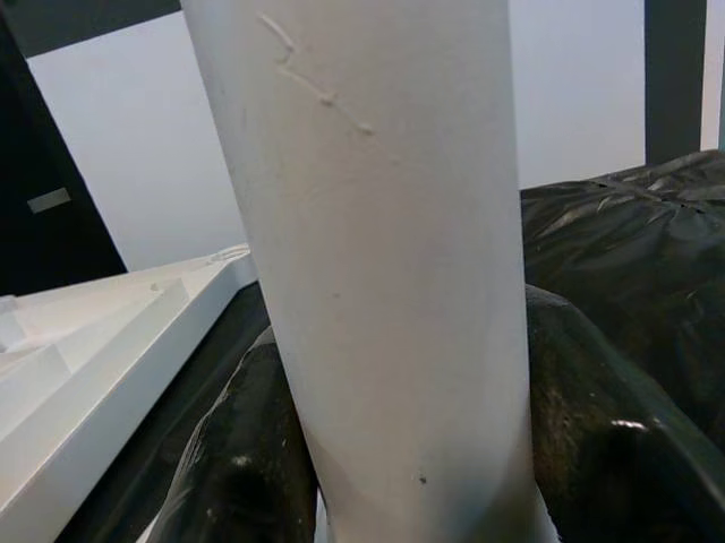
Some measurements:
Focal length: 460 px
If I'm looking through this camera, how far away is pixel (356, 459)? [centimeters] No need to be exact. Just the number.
6
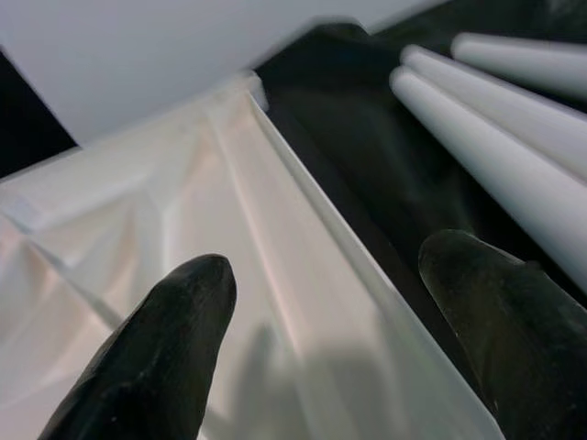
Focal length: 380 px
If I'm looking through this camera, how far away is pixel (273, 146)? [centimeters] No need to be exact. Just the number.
28
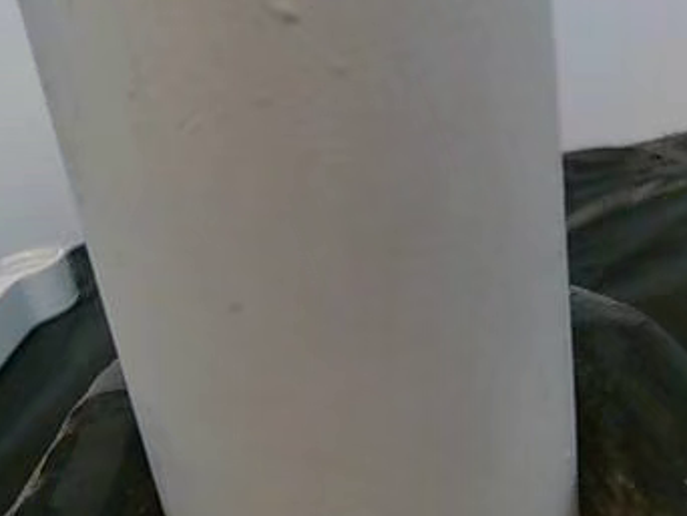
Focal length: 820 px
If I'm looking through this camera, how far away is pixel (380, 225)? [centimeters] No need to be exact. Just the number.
5
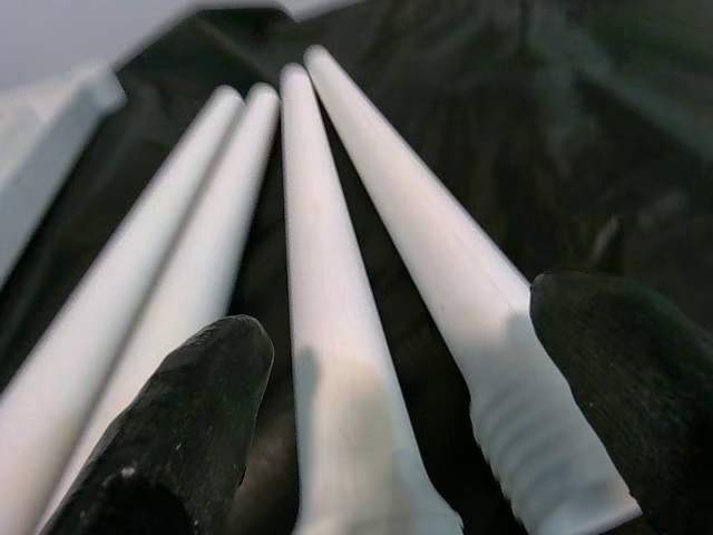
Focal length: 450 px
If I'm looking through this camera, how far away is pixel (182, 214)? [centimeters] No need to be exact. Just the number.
21
